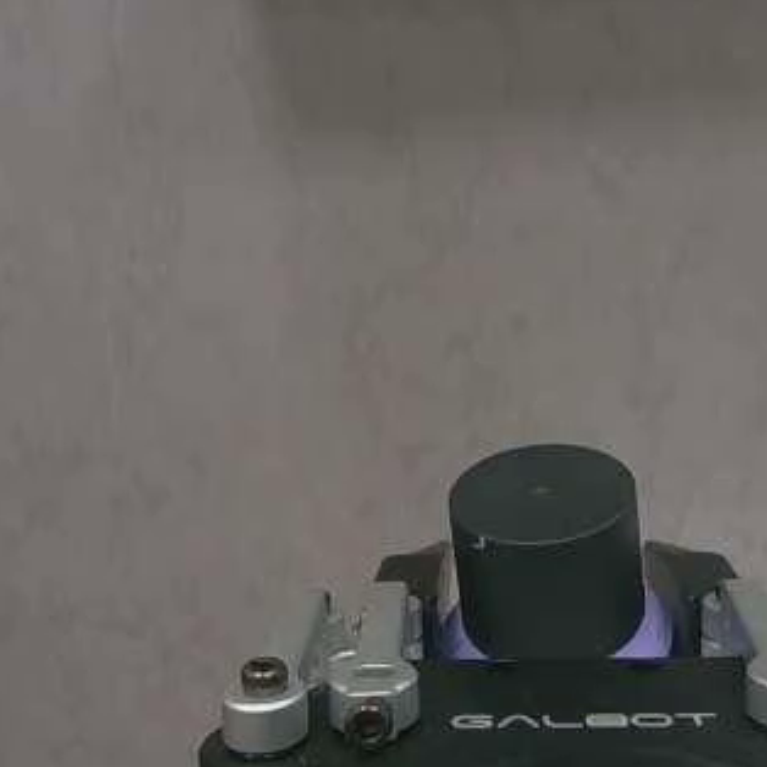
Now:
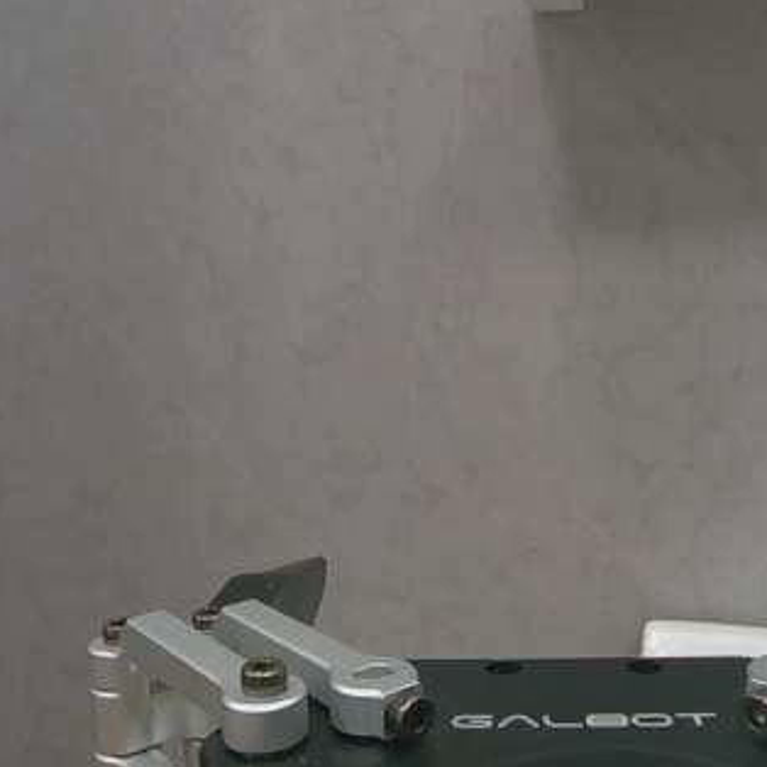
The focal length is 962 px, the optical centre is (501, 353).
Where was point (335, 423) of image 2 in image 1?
[19, 412]
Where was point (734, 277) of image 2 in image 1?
[505, 191]
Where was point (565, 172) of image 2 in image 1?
[270, 58]
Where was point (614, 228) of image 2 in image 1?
[342, 132]
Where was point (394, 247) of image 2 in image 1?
[61, 175]
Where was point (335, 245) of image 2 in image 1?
out of view
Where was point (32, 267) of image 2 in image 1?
out of view
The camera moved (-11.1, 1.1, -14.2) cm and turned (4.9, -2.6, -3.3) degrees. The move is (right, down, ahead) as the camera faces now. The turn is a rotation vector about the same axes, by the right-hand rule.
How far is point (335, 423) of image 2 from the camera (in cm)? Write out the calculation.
Same point in image 1: (19, 412)
Lens distortion: small
Without the rotation = (19, 412) rotated by (-4.9, 2.6, 3.3) degrees = (64, 467)
Shift in x = 64 − 335 = -271 px
Pixels from centre = 64 − 501 = -437 px
Depth = (focal length × move right − pixels from centre × move ahead) / shift = (962 × (-11.1) − (-437) × (-14.2)) / (-271) = (-10678.2 − 6205.4) / (-271) = -16883.6 / (-271) = 62.3 cm
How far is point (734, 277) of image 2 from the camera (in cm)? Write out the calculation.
Same point in image 1: (505, 191)
Lens distortion: small
Without the rotation = (505, 191) rotated by (-4.9, 2.6, 3.3) degrees = (555, 276)
Shift in x = 555 − 734 = -179 px
Pixels from centre = 555 − 501 = 54 px
Depth = (focal length × move right − pixels from centre × move ahead) / shift = (962 × (-11.1) − 54 × (-14.2)) / (-179) = (-10678.2 − (-766.8)) / (-179) = -9911.4 / (-179) = 55.4 cm
